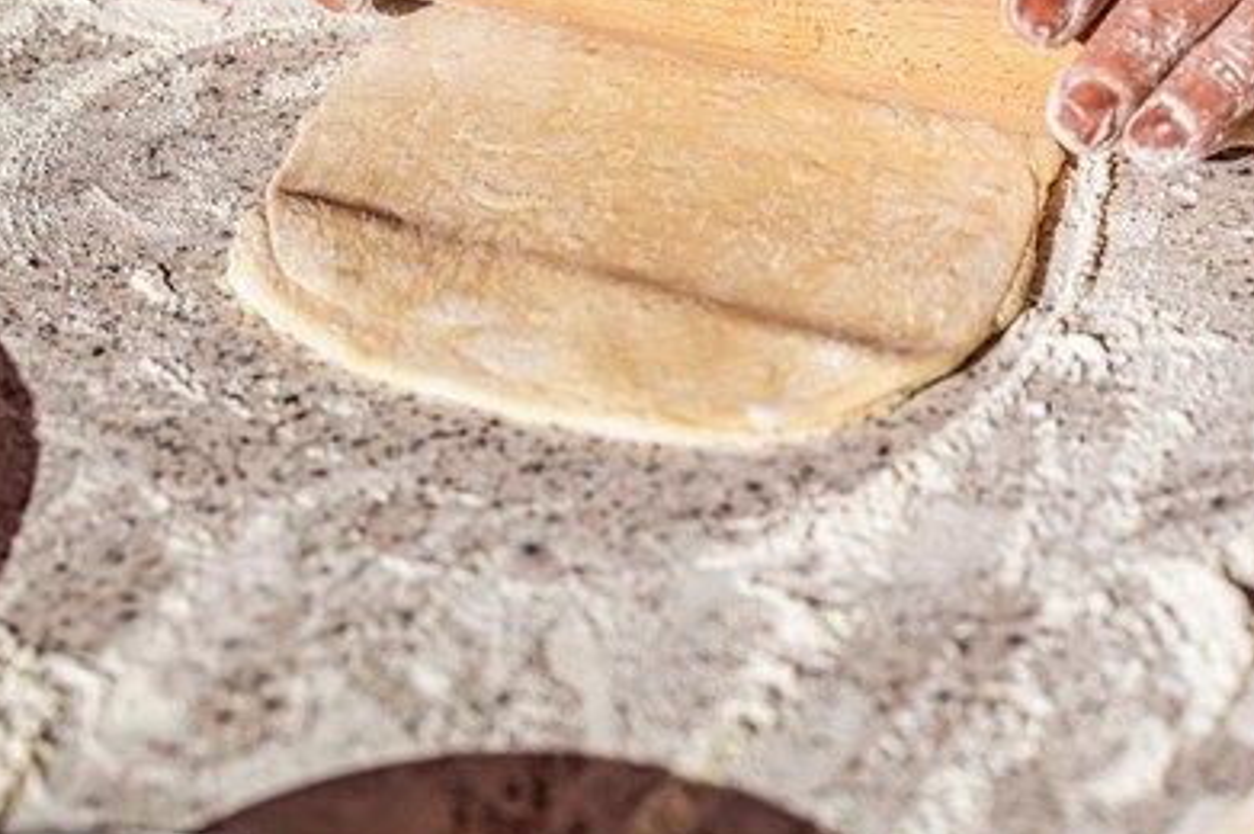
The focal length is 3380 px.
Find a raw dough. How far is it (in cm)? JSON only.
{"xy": [636, 235], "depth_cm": 76.4}
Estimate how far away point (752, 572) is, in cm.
70.6
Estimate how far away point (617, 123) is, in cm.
79.5
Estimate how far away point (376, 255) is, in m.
0.76
